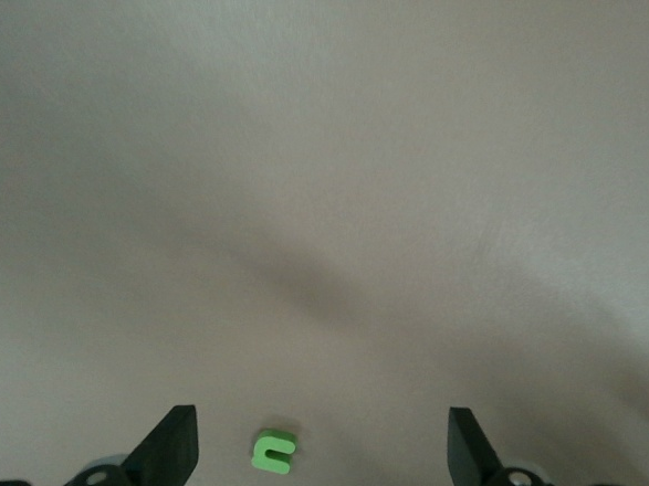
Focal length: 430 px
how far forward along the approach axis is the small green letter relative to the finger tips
In the pointing direction, the distance still to close between the jaws and the small green letter is 87mm.
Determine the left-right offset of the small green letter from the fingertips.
The TCP must translate sideways to align with the small green letter, by 34mm left.
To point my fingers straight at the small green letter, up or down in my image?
As shown by the wrist cam, the gripper reaches the small green letter in aim by moving down.
